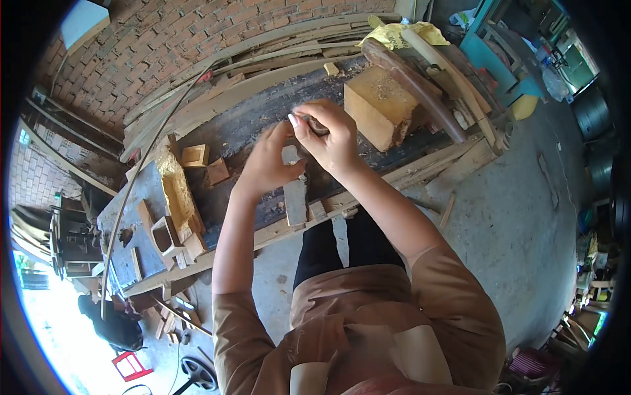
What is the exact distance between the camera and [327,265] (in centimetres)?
58.9

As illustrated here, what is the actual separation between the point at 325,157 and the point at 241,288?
0.820 feet

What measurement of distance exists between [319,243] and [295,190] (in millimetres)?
280

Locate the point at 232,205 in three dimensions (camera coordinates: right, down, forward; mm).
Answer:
(-128, 11, 287)

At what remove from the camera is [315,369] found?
15.7cm

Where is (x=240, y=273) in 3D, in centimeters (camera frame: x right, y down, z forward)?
(-12.4, 12.1, 29.4)

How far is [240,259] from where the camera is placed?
291 mm

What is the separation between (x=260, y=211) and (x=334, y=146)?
33.1cm

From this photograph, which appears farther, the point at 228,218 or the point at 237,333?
the point at 228,218

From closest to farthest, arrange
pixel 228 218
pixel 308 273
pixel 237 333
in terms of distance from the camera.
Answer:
pixel 237 333, pixel 228 218, pixel 308 273

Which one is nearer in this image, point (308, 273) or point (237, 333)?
point (237, 333)

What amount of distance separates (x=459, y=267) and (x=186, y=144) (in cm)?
77.8

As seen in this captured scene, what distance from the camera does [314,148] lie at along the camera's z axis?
0.239 meters

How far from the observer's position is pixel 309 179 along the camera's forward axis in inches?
19.26

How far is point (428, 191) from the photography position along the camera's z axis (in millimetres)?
1142

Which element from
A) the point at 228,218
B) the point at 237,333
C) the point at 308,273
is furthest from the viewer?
the point at 308,273

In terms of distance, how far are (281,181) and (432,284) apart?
26.5 centimetres

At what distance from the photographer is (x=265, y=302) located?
1098mm

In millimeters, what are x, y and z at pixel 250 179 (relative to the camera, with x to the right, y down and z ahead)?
(-94, -26, 275)

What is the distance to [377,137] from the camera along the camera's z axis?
0.457m

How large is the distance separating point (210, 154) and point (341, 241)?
0.852 meters

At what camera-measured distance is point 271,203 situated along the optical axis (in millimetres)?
504
